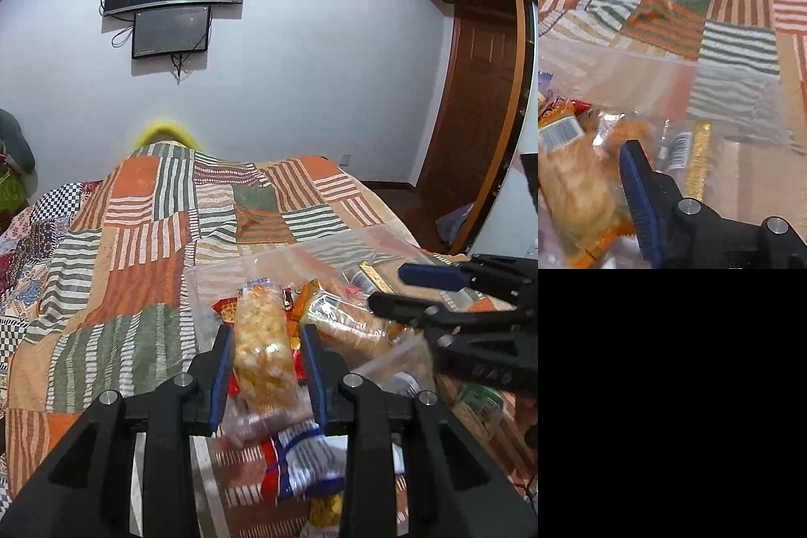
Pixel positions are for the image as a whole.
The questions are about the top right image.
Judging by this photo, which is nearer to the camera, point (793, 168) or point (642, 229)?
point (642, 229)

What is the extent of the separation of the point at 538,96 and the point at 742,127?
0.165 m

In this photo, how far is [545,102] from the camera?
0.654 ft

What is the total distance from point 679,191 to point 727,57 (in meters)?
0.365

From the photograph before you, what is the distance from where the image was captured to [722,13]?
495 mm

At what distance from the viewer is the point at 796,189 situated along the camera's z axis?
24.1 cm

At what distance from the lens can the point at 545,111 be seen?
19.8 cm

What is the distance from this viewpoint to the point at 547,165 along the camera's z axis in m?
0.161

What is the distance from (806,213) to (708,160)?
0.338 ft

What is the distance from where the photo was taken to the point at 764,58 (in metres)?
0.436

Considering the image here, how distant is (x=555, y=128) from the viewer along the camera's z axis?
0.170m

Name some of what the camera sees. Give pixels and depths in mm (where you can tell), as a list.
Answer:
- clear plastic bin [588, 64]
- biscuit packet [574, 183]: 156 mm
- thin gold stick packet [698, 158]: 207 mm

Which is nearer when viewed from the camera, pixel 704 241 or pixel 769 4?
pixel 704 241

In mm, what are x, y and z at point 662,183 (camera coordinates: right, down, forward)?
(-3, 16, 99)

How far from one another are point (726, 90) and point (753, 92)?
0.069 ft

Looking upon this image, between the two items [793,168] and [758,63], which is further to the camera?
[758,63]

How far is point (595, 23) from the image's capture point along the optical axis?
38.9 cm

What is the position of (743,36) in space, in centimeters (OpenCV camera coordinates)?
(12.2, -14.7, 46.4)
